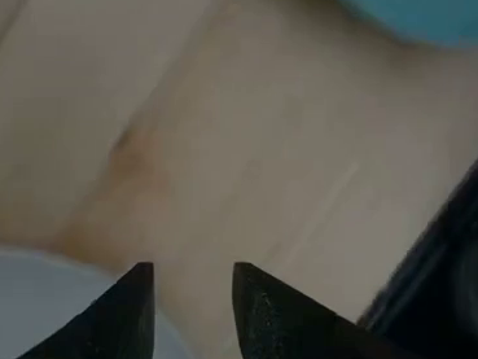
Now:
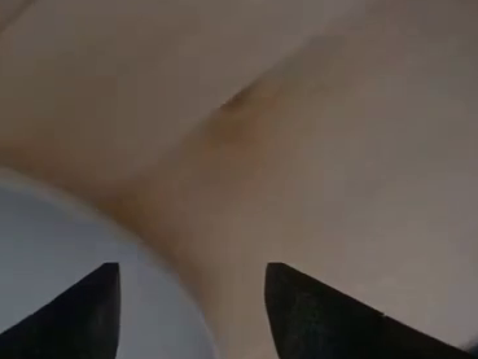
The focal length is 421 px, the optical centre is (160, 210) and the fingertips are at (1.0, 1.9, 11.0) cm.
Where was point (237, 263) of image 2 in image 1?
[181, 269]
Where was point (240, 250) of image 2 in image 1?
[176, 255]
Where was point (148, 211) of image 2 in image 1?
[90, 245]
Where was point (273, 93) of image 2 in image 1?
[147, 129]
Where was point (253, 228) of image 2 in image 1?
[177, 233]
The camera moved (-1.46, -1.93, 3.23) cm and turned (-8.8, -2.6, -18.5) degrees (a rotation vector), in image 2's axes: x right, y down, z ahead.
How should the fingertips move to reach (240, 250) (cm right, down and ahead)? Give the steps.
In image 1: (176, 255)
Lens distortion: small
Without the rotation = (176, 255) rotated by (8.8, 2.6, 18.5) degrees = (190, 197)
Parallax in y = 197 − 250 = -53 px
Pixels from centre = 197 − 210 = -13 px
Depth = (focal length × move down − pixels from centre × move ahead) / parallax = (421 × (-1.93) − (-13) × 3.23) / (-53) = (-812.53 − (-41.99)) / (-53) = -770.54 / (-53) = 14.5 cm
Right of the camera = (x − centre x) × depth / focal length = (240 − 160) × 14.5 / 421 = 2.8 cm
Down from the camera = (y − centre y) × depth / focal length = (250 − 210) × 14.5 / 421 = 1.4 cm
Offset = (right, down, depth) − fingertips = (2.8, 1.4, 14.5) − (1.0, 1.9, 11.0) = (1.8, -0.5, 3.5) cm
Between the fingers? no
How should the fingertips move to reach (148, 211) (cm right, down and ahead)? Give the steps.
In image 1: (90, 245)
Lens distortion: small
Without the rotation = (90, 245) rotated by (8.8, 2.6, 18.5) degrees = (112, 160)
Parallax in y = 160 − 211 = -51 px
Pixels from centre = 160 − 210 = -50 px
Depth = (focal length × move down − pixels from centre × move ahead) / parallax = (421 × (-1.93) − (-50) × 3.23) / (-51) = (-812.53 − (-161.5)) / (-51) = -651.03 / (-51) = 12.8 cm
Right of the camera = (x − centre x) × depth / focal length = (148 − 160) × 12.8 / 421 = -0.4 cm
Down from the camera = (y − centre y) × depth / focal length = (211 − 210) × 12.8 / 421 = 0.0 cm
Offset = (right, down, depth) − fingertips = (-0.4, 0.0, 12.8) − (1.0, 1.9, 11.0) = (-1.4, -1.9, 1.8) cm
Between the fingers? no
